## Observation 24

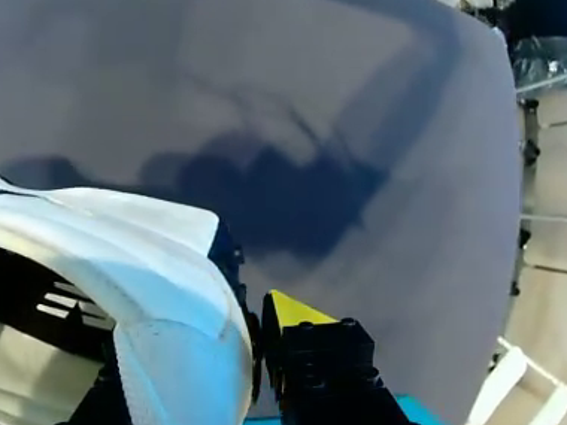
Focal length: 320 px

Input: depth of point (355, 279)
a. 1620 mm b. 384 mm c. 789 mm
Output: b.
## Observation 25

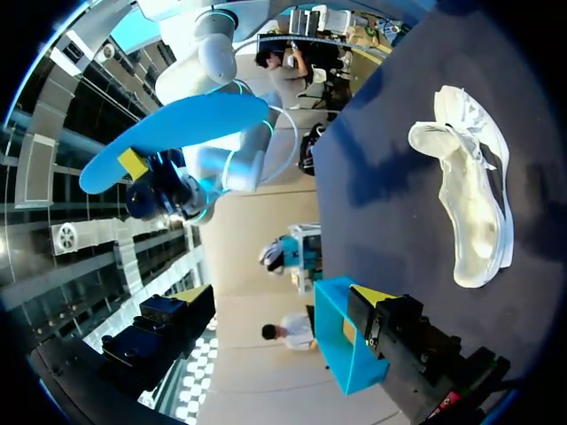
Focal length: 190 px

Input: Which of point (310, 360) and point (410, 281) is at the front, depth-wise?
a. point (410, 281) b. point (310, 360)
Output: a.
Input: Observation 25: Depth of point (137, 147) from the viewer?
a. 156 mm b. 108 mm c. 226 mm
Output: a.
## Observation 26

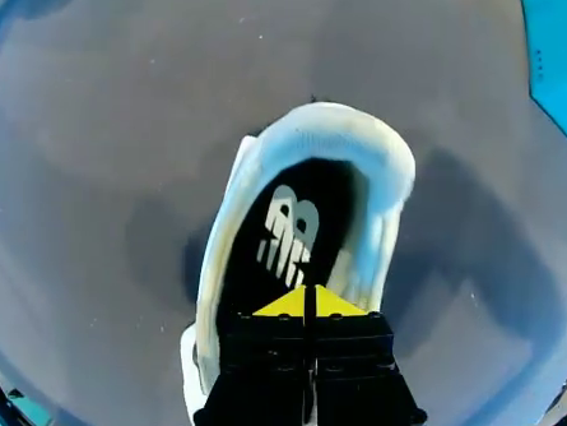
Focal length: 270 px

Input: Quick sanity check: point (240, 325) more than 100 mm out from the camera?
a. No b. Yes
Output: a.
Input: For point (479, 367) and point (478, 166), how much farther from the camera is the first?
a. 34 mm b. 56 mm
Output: a.
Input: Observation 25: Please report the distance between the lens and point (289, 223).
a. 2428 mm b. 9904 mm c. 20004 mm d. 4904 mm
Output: a.
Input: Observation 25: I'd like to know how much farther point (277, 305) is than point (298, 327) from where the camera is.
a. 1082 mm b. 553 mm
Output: b.
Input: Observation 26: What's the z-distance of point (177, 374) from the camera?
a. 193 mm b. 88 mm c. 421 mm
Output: a.
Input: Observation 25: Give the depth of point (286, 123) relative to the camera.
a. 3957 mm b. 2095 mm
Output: b.
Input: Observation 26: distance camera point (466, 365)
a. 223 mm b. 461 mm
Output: a.
